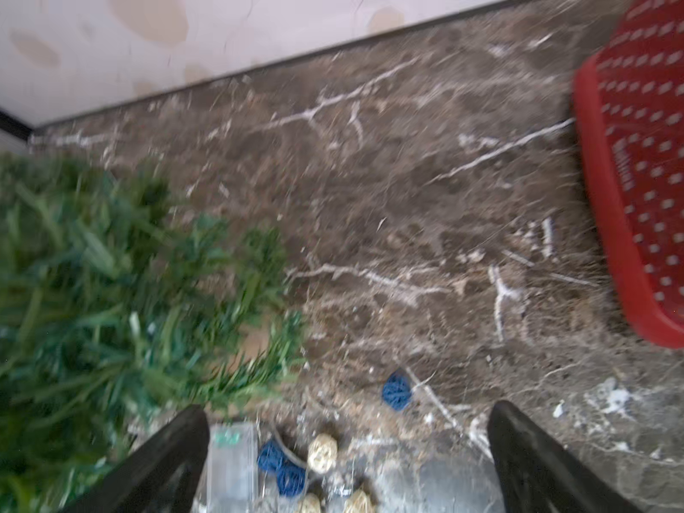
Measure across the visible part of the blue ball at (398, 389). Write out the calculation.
Real span ≈ 2.8 cm
Edge pixels: (389, 404), (406, 378)
Span in the image = sqrt((406 - 389)^2 + (404 - 378)^2) = 31 px
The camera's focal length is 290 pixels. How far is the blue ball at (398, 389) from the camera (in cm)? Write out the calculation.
Distance from the camera = focal length * real span / span in the image = 290 * 2.8 / 31 = 26.2 cm
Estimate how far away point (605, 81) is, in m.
0.268
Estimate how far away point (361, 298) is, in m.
0.324
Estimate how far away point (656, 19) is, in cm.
21.1
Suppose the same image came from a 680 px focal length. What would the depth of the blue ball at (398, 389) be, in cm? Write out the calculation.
Distance from the camera = focal length * real span / span in the image = 680 * 2.8 / 31 = 61.4 cm
